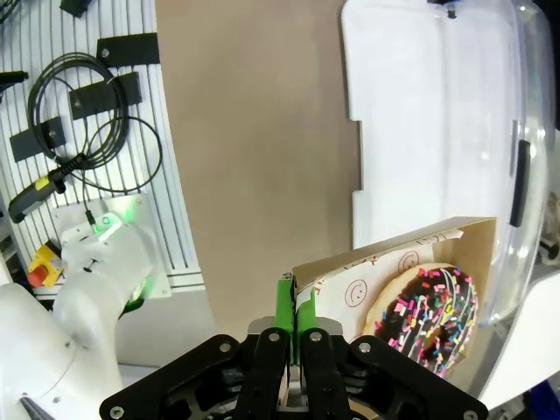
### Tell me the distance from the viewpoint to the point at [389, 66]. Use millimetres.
about 392 mm

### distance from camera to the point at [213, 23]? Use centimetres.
about 35.8 cm

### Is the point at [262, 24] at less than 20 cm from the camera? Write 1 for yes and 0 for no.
0

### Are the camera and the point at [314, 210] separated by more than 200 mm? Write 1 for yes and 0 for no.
1

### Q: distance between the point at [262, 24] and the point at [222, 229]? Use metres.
about 0.296 m

